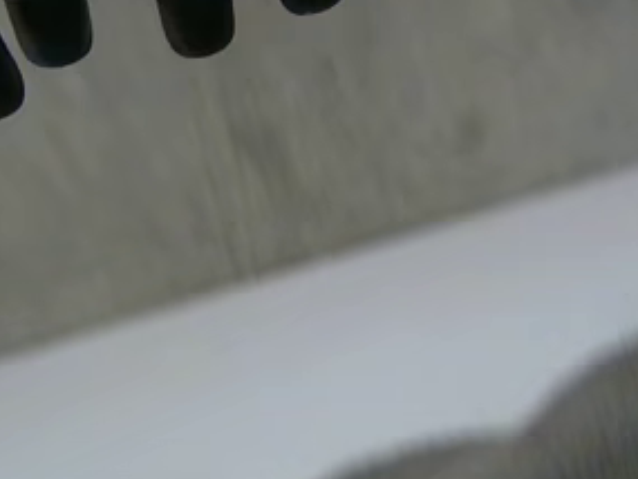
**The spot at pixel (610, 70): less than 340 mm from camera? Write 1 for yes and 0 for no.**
0

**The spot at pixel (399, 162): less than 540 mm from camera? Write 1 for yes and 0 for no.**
0

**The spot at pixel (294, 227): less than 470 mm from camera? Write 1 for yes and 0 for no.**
0

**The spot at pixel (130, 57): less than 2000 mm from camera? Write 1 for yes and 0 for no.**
1

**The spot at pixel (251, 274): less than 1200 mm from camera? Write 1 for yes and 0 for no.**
1

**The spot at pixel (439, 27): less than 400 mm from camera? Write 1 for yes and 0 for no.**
0

